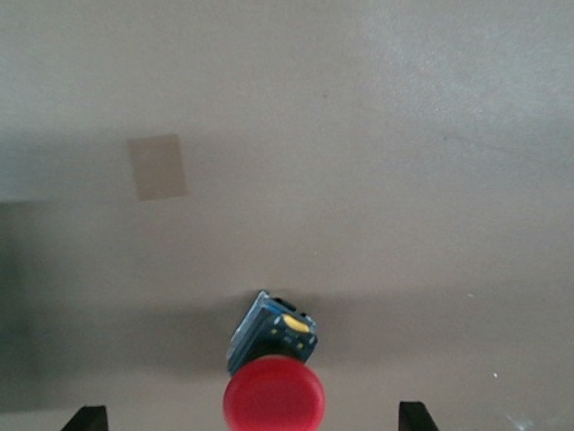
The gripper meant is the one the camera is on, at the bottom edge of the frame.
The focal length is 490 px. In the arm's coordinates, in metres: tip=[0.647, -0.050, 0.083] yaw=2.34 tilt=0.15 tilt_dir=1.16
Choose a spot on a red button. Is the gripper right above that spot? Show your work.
Red button: at (274, 389)
Where the gripper would land: (256, 388)
Gap right in the image ~ 0.007 m
Gap up in the image ~ -0.001 m
Image right, in the arm's axes = (cos(yaw), sin(yaw)) = (cos(2.34), sin(2.34)) = (-0.696, 0.718)
Image up, in the arm's axes = (-sin(yaw), cos(yaw)) = (-0.718, -0.696)
Move = gap right * image right + gap up * image up = 0.007 * (-0.696, 0.718) + (-0.001) * (-0.718, -0.696) = (-0.004, 0.006) m
New position = tip + move = (0.647, -0.050) + (-0.004, 0.006) = (0.643, -0.044) m
Length of the move = sqrt((-0.004)**2 + 0.006**2) = 0.007 m
Lined up (within 0.02 m)? 0.007 < 0.02, so yes
